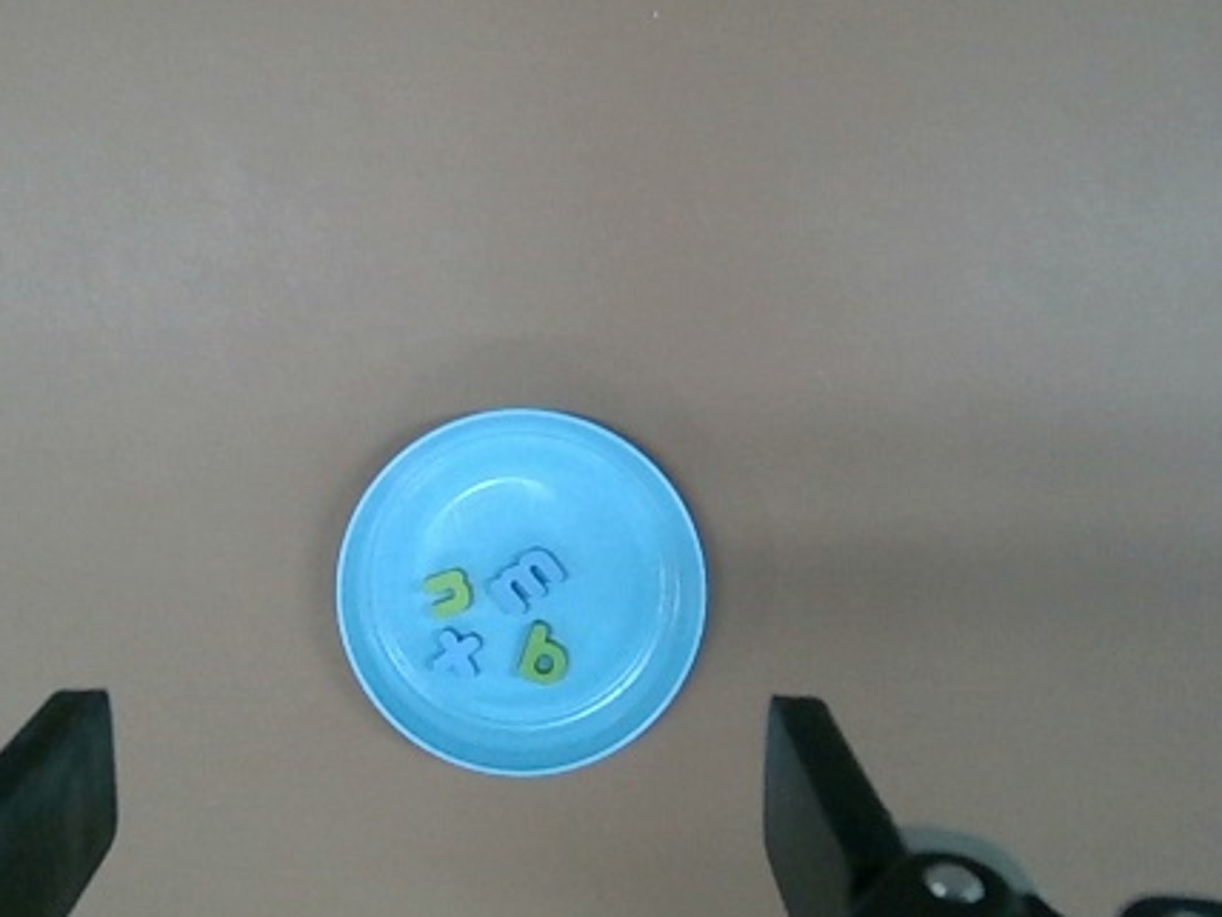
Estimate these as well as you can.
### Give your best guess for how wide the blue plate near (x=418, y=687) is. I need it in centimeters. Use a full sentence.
Measured across, the blue plate near (x=418, y=687) comes to 20.1 cm.

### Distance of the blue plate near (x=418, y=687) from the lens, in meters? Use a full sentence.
In camera coordinates, the blue plate near (x=418, y=687) has a depth of 0.615 m.

